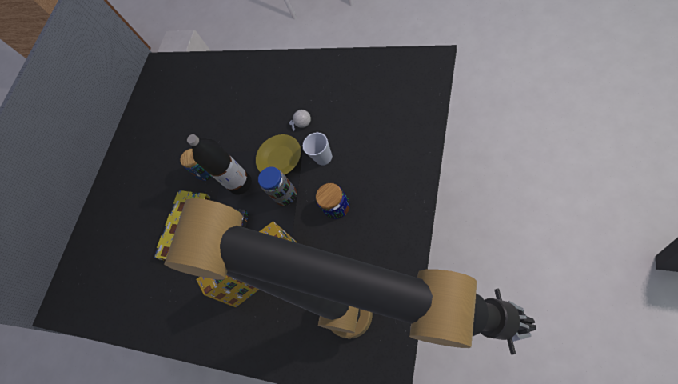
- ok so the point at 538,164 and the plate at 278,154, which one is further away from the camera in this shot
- The point at 538,164
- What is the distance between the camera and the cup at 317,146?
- 156 centimeters
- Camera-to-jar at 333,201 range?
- 138 centimeters
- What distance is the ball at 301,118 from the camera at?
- 159 centimeters
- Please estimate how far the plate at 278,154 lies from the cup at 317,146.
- 15 centimeters
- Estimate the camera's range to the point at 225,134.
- 173 centimeters
